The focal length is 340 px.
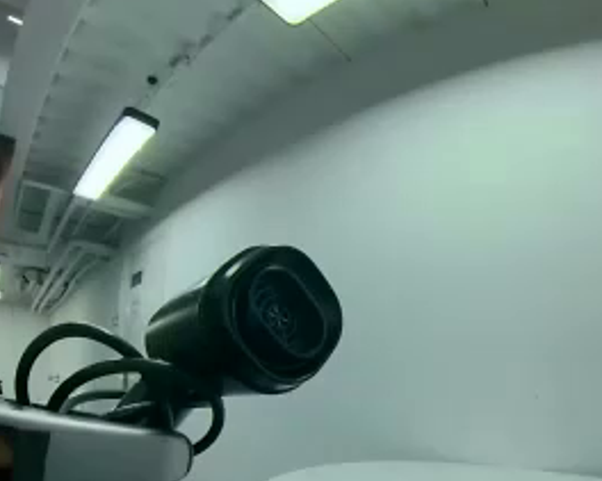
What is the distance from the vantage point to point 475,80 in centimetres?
127.2

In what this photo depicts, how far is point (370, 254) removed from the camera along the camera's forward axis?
4.497 feet

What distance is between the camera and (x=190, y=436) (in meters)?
2.129

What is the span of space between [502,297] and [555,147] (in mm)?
550

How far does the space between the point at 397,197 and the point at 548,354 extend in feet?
2.725

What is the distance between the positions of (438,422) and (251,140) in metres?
2.052

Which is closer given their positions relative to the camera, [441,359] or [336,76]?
[441,359]

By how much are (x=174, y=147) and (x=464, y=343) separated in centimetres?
268.0

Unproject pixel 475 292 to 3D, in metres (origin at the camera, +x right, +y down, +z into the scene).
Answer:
(0.545, 0.153, 0.995)

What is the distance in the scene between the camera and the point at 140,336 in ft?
10.100

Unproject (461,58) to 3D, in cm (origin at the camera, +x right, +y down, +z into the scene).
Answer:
(62.0, -82.6, 136.5)

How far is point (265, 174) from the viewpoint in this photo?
213.0 cm

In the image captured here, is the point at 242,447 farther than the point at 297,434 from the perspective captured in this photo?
Yes

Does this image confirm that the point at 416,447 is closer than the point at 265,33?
Yes

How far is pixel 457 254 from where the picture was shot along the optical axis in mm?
1087

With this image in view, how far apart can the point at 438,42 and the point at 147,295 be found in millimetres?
2864

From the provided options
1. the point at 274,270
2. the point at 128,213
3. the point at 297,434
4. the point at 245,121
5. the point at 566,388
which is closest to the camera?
the point at 274,270

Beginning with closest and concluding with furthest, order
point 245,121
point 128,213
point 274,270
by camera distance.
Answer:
point 274,270
point 245,121
point 128,213

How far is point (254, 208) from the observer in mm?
2109

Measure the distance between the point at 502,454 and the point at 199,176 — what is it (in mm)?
2741

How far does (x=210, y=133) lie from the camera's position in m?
2.736

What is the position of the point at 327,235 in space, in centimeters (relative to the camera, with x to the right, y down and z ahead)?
(11.3, -2.2, 158.7)

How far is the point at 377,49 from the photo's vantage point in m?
1.789
